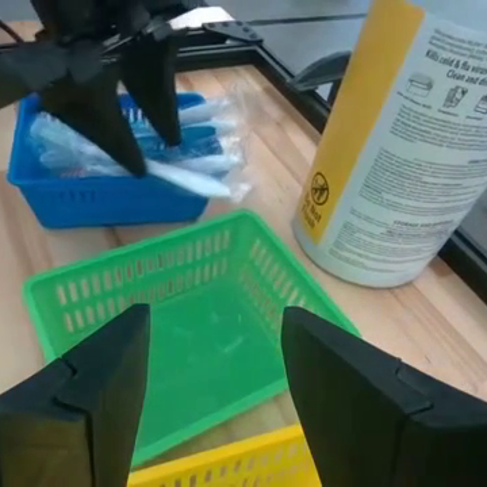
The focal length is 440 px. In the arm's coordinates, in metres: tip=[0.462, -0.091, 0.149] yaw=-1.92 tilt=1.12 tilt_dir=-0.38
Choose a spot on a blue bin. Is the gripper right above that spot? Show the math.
Blue bin: pixel (73, 202)
Spot straight below the gripper: (192, 455)
Offset right in the picture ≈ -0.081 m
Offset up in the picture ≈ 0.177 m
Picture right, in the arm's axes = (cos(yaw), sin(yaw)) = (cos(-1.92), sin(-1.92)) = (-0.342, -0.940)
Picture up, in the arm's axes = (-sin(yaw), cos(yaw)) = (0.940, -0.342)
Move = offset right * picture right + offset up * picture up = -0.081 * (-0.342, -0.940) + 0.177 * (0.940, -0.342) = (0.194, 0.016) m
Target = tip + move = (0.462, -0.091) + (0.194, 0.016) = (0.656, -0.075) m
Length of the move = sqrt(0.194^2 + 0.016^2) = 0.195 m
Lined up (within 0.02 m)? 0.195 >= 0.02, so no
